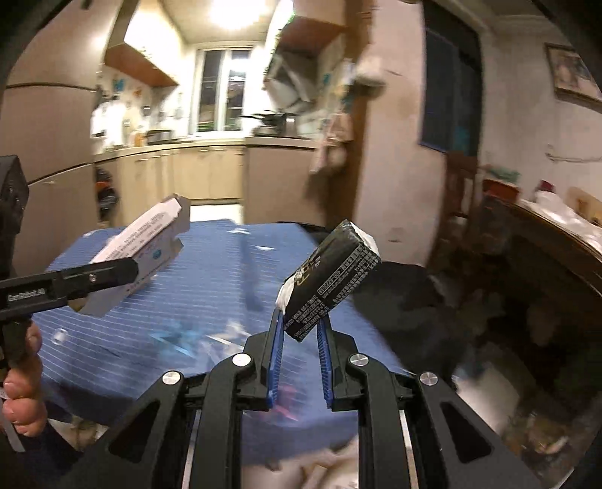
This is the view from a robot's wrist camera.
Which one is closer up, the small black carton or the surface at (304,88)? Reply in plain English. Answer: Looks like the small black carton.
